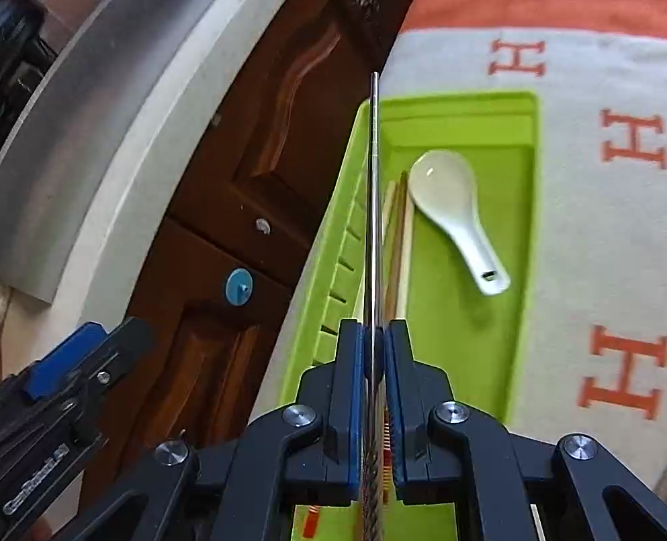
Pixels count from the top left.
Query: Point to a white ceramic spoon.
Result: (458,209)
